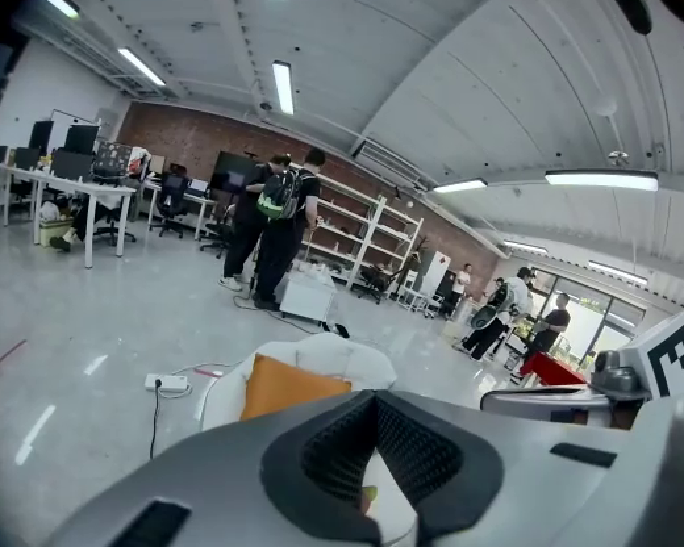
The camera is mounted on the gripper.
* **the pillow at pixel x=287, y=388 → the point at x=345, y=170 length:** 4.50 meters
* **the point at x=347, y=191 minus the pillow at pixel x=287, y=388 depth:** 3.29 meters
* **sensor-to-point at x=503, y=205 distance:** 3.16 meters
* **farther of the point at x=363, y=334 and the point at x=232, y=350:** the point at x=363, y=334
* **range the point at x=493, y=128 to the point at x=347, y=191:** 2.73 meters
